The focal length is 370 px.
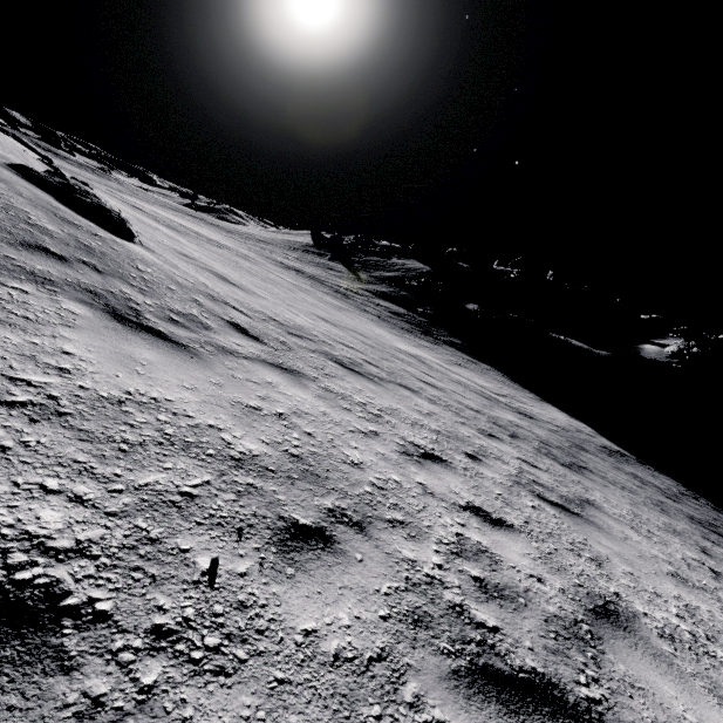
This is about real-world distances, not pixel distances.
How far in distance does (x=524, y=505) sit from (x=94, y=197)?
27.8 feet

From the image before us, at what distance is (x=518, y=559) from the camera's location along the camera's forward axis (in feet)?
10.6

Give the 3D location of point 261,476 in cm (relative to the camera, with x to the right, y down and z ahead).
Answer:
(-64, 74, 244)

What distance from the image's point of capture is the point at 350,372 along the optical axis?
716cm

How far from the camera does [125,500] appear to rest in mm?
1732

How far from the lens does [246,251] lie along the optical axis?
27449 mm

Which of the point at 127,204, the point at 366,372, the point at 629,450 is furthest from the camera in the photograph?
the point at 629,450

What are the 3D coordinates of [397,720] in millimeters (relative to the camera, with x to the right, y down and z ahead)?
(139, 1361, 1444)

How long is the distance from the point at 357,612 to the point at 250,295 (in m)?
8.22

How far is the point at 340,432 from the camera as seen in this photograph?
3827 millimetres

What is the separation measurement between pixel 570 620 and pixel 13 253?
5.67m

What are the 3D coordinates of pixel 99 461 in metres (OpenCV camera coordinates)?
(-1.29, 0.49, 1.86)

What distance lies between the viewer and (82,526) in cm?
152

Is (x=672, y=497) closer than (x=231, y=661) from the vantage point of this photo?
No

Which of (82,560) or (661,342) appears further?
(661,342)

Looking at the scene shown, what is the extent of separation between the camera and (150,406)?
8.26ft

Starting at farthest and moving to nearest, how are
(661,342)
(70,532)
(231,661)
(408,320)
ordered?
(661,342) > (408,320) > (70,532) > (231,661)

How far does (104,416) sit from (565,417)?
830 inches

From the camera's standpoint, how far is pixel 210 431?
8.55 ft

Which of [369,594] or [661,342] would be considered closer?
[369,594]

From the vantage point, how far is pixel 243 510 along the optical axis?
2.07 m

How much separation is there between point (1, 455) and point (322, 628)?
156 cm

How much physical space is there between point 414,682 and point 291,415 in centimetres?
233
